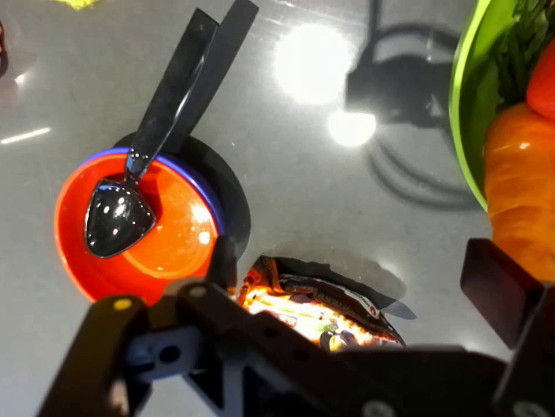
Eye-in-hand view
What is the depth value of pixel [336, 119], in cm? 30.5 cm
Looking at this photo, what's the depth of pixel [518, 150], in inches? 7.9 in
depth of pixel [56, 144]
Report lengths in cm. 37.5 cm
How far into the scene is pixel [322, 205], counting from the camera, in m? 0.336 m
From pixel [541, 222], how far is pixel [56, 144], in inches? 14.5 in
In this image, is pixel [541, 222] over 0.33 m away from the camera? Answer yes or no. no
